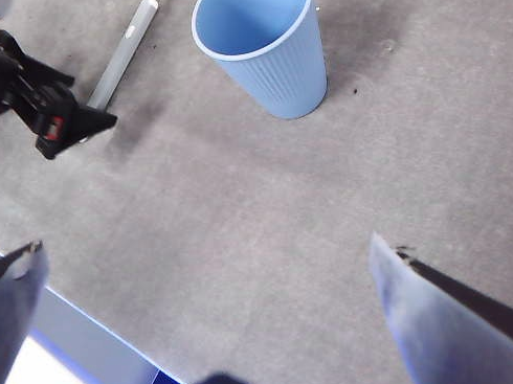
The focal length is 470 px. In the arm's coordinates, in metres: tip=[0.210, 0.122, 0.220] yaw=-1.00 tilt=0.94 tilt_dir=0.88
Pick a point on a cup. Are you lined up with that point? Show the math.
Cup: pixel (262, 34)
Spot straight below the gripper: (333, 351)
Offset right in the picture: about -0.021 m
Offset up in the picture: about 0.228 m
Picture right, in the arm's axes = (cos(yaw), sin(yaw)) = (cos(-1.00), sin(-1.00)) = (0.540, -0.841)
Picture up, in the arm's axes = (-sin(yaw), cos(yaw)) = (0.841, 0.540)
Move = offset right * picture right + offset up * picture up = -0.021 * (0.540, -0.841) + 0.228 * (0.841, 0.540) = (0.180, 0.141) m
New position = tip + move = (0.210, 0.122) + (0.180, 0.141) = (0.390, 0.263) m
Length of the move = sqrt(0.180^2 + 0.141^2) = 0.229 m
Lined up (within 0.02 m)? 0.229 >= 0.02, so no
